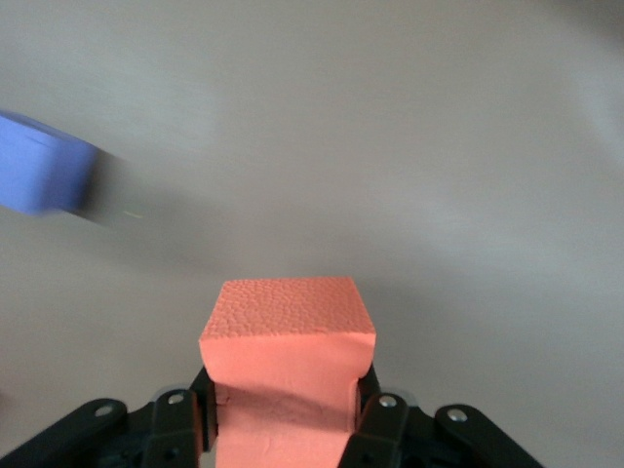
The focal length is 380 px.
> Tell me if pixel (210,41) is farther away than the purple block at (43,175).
yes
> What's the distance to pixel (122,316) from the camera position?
34.1 centimetres
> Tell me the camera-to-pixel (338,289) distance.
16.1 centimetres
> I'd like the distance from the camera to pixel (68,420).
10.6 centimetres
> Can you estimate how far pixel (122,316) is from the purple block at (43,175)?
14.0 centimetres
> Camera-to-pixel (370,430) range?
10.2 centimetres
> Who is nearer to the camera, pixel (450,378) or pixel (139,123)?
pixel (139,123)
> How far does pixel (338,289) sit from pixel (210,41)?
25.5 centimetres
